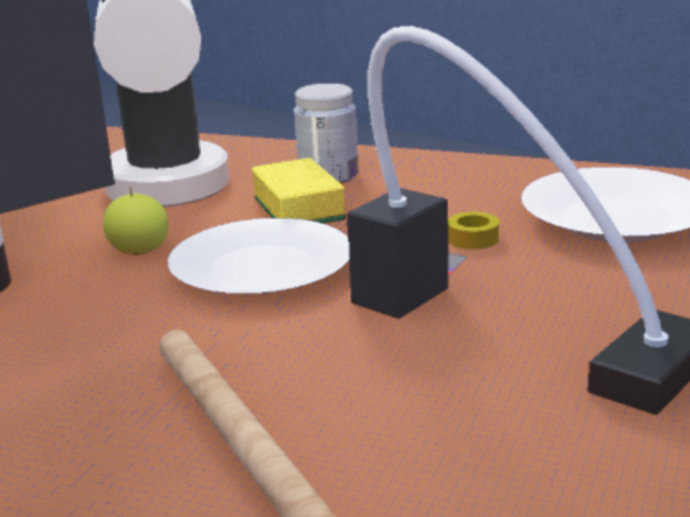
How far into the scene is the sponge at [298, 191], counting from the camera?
approximately 103.8 centimeters
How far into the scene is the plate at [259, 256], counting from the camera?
approximately 97.7 centimeters
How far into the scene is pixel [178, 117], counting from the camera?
approximately 111.8 centimeters
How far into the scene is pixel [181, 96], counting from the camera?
approximately 111.4 centimeters
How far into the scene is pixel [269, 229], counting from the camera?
approximately 101.4 centimeters
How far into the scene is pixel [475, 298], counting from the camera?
approximately 87.9 centimeters
